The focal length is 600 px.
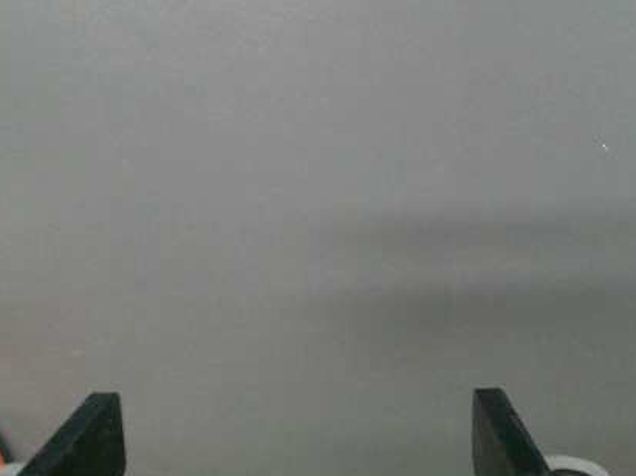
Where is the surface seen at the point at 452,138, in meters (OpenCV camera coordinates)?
(0.123, -0.091, 0.538)

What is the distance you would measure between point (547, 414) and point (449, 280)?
0.179 metres

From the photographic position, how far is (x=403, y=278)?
0.577m

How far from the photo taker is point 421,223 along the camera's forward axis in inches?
22.08

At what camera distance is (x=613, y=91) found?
521 millimetres

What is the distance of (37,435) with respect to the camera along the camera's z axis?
2.095 ft

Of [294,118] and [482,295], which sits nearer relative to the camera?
[294,118]

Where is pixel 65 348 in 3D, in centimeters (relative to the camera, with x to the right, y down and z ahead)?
(-25.0, 10.9, 61.0)

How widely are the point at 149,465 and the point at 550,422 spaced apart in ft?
1.367

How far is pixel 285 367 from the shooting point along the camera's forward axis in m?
0.607

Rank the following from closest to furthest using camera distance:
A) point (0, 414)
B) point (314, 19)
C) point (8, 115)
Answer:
point (314, 19), point (8, 115), point (0, 414)

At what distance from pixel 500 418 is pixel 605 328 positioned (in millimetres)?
515

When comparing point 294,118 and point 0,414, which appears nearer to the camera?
point 294,118

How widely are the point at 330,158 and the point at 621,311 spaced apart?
321 millimetres

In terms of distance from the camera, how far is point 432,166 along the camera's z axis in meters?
0.545

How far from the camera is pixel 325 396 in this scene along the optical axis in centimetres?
61.4

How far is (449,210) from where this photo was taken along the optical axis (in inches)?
21.91

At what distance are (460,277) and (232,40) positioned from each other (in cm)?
30.4

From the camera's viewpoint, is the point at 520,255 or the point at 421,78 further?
the point at 520,255

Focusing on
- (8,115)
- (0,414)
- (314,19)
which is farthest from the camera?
(0,414)

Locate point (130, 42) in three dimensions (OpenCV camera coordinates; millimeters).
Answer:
(-165, -173, 525)

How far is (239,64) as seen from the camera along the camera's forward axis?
20.73 inches

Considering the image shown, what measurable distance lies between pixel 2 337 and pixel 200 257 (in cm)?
21.9
